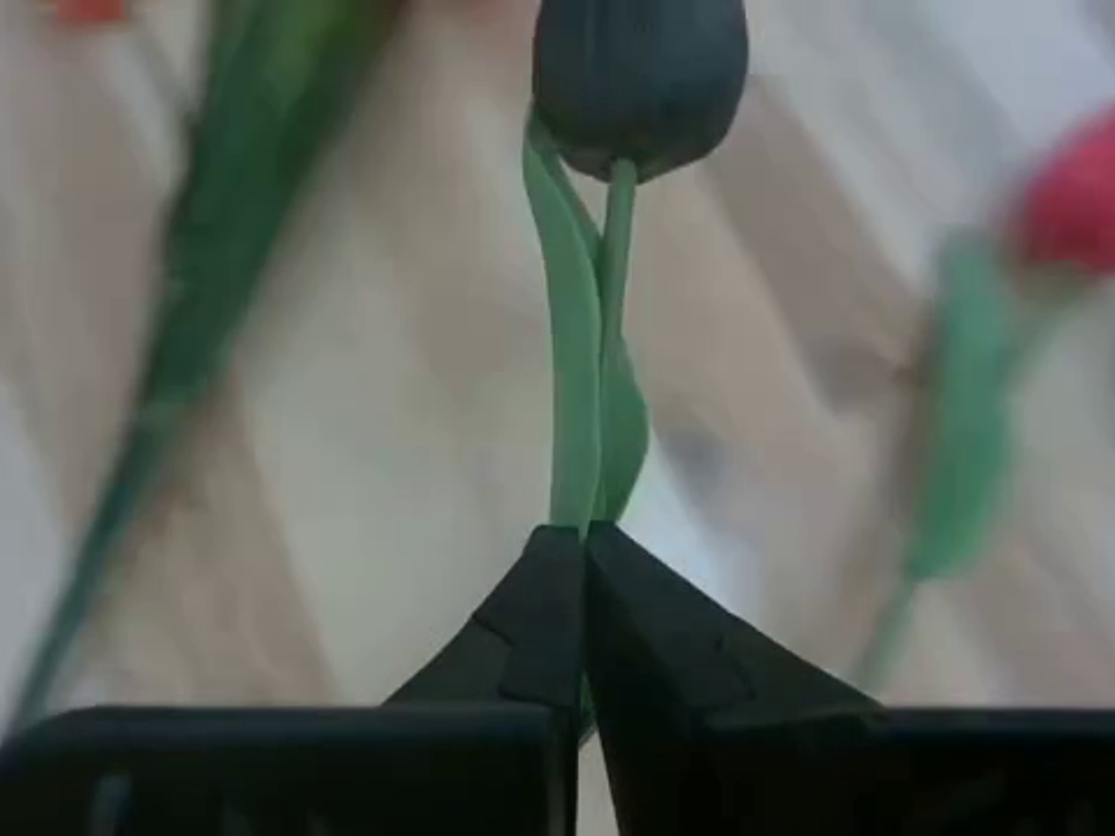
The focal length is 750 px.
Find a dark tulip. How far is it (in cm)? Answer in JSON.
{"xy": [637, 68], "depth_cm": 10.7}
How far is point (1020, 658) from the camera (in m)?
0.166
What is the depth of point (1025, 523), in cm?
17.5
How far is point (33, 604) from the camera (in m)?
0.162
